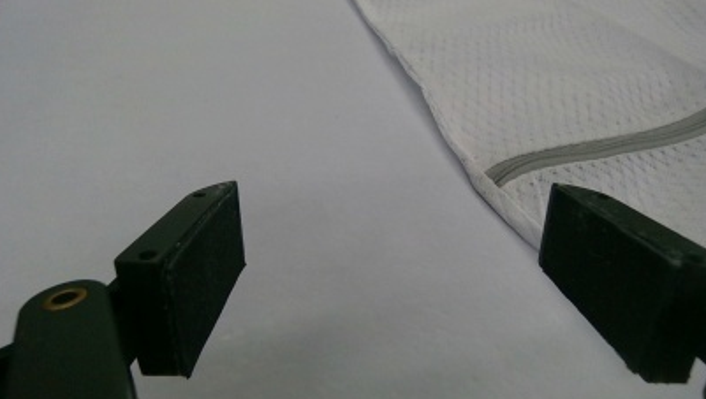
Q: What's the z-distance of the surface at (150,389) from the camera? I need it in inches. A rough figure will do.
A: The distance from the camera to the surface at (150,389) is 5 in.
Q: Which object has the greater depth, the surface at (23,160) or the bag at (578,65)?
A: As for the surface at (23,160) and the bag at (578,65), the farther away is the bag at (578,65).
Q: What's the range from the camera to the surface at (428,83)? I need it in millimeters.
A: In camera coordinates, the surface at (428,83) has a depth of 234 mm.
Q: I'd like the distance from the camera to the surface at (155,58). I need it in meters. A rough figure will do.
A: Looking through the camera, the surface at (155,58) is about 0.24 m away.
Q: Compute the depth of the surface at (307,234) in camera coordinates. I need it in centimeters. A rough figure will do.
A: From where the picture was taken, the surface at (307,234) is about 17 cm away.
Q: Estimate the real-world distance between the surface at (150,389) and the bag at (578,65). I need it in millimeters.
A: A string stretched from the surface at (150,389) to the bag at (578,65) would measure 290 mm.
